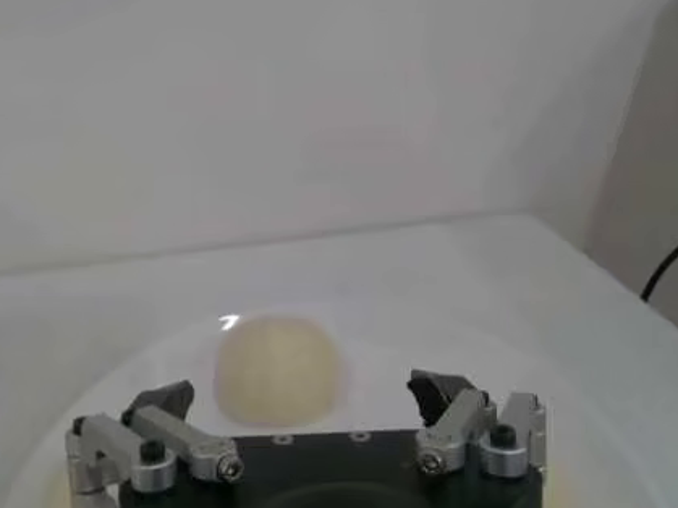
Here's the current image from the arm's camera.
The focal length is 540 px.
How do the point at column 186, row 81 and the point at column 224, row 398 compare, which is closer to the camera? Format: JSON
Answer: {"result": "point at column 224, row 398"}
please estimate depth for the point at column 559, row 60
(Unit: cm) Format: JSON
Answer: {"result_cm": 56.7}
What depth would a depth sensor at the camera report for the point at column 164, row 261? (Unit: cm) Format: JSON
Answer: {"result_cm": 55.4}
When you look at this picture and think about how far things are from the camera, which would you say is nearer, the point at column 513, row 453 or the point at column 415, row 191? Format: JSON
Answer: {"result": "point at column 513, row 453"}
